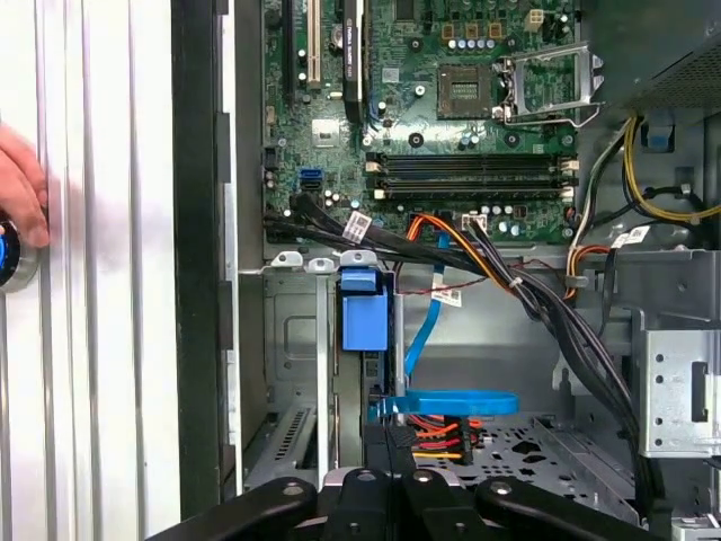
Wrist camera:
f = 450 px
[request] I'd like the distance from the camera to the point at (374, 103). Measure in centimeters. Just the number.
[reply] 34.8
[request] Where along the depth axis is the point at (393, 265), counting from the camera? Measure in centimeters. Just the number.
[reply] 30.7
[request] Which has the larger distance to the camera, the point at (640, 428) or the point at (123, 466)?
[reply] point at (123, 466)
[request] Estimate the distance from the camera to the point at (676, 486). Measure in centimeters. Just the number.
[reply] 22.8
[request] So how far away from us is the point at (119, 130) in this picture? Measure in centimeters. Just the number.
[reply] 37.4
